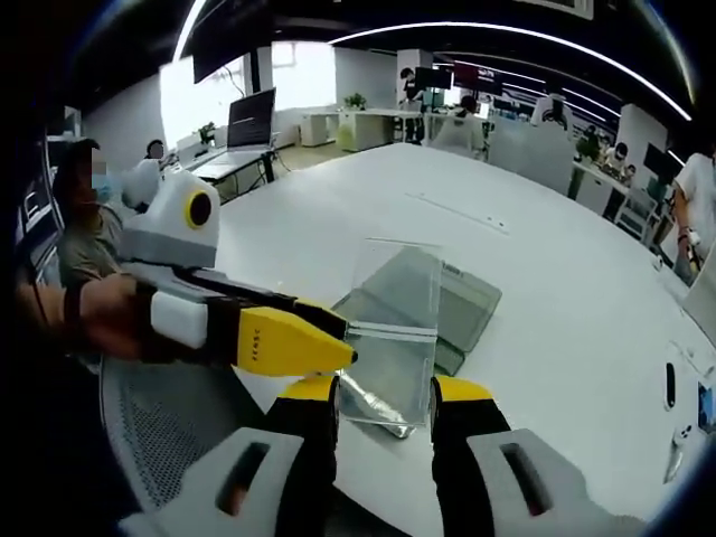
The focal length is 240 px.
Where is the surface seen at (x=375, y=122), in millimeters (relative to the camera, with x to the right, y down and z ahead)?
(-36, -2697, 3628)

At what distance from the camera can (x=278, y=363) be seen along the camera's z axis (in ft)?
0.275

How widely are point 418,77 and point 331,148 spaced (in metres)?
2.088

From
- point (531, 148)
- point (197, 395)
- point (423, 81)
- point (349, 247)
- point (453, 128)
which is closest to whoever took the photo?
point (197, 395)

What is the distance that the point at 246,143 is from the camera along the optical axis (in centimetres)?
74.6

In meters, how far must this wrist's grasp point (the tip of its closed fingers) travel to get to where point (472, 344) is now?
0.159

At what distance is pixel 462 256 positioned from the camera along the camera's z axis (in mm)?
432

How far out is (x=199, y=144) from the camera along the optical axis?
165.1cm

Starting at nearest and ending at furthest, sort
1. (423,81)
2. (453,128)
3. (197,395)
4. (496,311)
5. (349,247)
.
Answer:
1. (197,395)
2. (496,311)
3. (349,247)
4. (453,128)
5. (423,81)

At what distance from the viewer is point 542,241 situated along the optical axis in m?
0.486

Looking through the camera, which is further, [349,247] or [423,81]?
[423,81]

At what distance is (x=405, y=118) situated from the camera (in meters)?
3.231

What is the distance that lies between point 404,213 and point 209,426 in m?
0.566

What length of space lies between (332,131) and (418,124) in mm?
1699

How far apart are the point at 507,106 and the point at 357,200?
18.216 ft

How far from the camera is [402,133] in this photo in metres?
3.804

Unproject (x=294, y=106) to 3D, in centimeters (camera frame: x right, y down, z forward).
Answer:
(-165.3, -331.7, 365.2)

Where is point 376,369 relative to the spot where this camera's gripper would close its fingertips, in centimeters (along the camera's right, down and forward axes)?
(-1.2, -0.5, -1.2)

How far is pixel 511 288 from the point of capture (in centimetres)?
36.9

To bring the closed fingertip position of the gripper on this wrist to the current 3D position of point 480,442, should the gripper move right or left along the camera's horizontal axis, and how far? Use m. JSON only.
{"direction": "right", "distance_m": 0.018}

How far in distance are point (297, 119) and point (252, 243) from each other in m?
4.746

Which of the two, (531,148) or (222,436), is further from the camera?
(531,148)

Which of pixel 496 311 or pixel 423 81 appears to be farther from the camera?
pixel 423 81

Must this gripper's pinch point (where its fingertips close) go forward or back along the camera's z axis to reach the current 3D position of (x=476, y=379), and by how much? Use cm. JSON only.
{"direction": "forward", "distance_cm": 12.6}

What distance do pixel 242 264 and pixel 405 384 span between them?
1.380ft

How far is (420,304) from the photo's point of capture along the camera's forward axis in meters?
0.126

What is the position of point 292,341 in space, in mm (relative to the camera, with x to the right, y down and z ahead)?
(-33, 27, 86)
